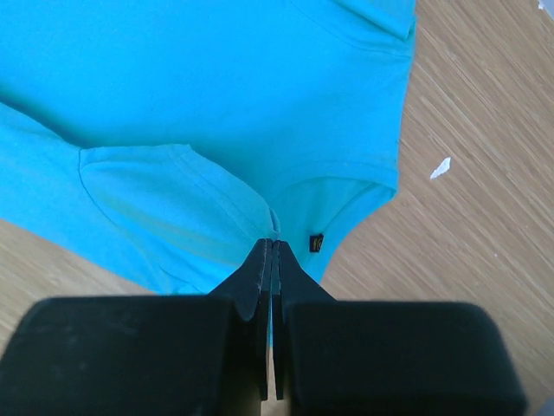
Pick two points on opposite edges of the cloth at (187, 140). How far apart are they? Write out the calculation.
True size ≈ 30.3 cm
Opposite edges: (54, 140), (398, 140)
Size in the image = 398 - 54 = 344 px
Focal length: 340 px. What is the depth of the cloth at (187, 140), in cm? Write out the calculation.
Distance from the camera = focal length · true size / size in the image = 340 · 30.3 / 344 = 29.9 cm
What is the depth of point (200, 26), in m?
0.292
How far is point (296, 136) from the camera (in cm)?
31.6
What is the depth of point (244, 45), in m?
0.300
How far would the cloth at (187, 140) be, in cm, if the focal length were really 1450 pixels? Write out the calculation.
Distance from the camera = focal length · true size / size in the image = 1450 · 30.3 / 344 = 127.7 cm
